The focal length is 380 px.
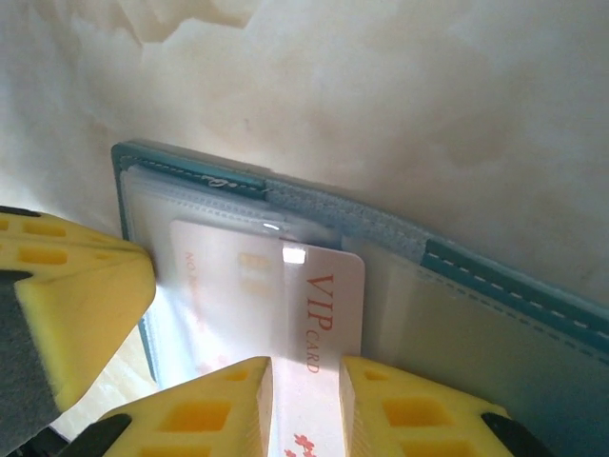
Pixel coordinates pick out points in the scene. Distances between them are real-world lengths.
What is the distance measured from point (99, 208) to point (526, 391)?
144mm

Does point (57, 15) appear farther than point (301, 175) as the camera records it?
Yes

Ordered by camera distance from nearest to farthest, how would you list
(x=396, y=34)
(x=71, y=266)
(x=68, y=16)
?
(x=396, y=34)
(x=71, y=266)
(x=68, y=16)

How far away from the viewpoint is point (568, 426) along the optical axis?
76 millimetres

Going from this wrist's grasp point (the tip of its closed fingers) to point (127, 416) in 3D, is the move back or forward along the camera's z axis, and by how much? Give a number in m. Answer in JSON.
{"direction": "back", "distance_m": 0.030}

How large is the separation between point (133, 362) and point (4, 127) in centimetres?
11.5

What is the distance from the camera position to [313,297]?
91 millimetres

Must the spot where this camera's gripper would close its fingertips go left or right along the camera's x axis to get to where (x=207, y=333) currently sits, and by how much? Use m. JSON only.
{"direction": "left", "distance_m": 0.031}

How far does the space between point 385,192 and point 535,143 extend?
0.093 ft

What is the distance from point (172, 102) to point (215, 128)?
1.5 cm

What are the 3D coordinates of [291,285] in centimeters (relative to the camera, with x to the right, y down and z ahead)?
(-0.3, 1.3, 9.3)

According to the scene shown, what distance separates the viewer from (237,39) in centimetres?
8.3

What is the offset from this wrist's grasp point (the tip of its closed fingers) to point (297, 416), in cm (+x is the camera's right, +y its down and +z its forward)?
(-0.3, 2.0, 1.8)

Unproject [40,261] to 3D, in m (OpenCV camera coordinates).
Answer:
(-0.065, 0.007, 0.091)

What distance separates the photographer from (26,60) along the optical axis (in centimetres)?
12.7

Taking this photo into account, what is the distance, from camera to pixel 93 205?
0.140 m

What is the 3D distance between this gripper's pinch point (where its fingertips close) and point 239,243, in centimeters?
3.7

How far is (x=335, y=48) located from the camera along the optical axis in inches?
2.89

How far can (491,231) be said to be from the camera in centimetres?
7.2

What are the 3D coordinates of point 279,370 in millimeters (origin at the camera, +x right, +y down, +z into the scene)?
(-7, 40, 107)

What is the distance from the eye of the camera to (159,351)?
0.139 m

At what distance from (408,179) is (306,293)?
3.6 cm

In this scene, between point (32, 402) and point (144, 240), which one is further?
point (144, 240)

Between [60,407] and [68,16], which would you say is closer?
[60,407]

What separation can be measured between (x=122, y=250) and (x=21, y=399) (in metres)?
0.042

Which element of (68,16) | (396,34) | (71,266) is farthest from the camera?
(68,16)

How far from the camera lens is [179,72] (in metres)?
0.095
